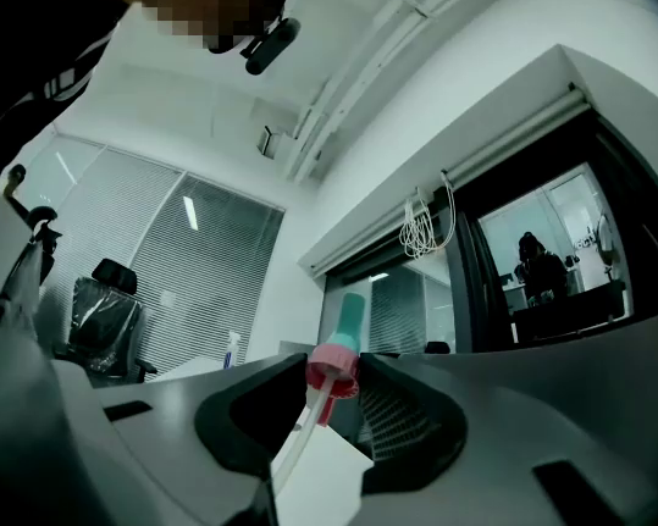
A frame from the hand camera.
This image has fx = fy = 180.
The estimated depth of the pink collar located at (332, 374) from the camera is 9.6 centimetres.
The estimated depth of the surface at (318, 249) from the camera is 151.3 centimetres.
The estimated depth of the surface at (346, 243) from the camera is 133.6 centimetres.
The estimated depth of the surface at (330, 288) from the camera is 186.2 centimetres.
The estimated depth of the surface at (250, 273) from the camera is 158.1 centimetres.
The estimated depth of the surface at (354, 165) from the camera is 131.7 centimetres.
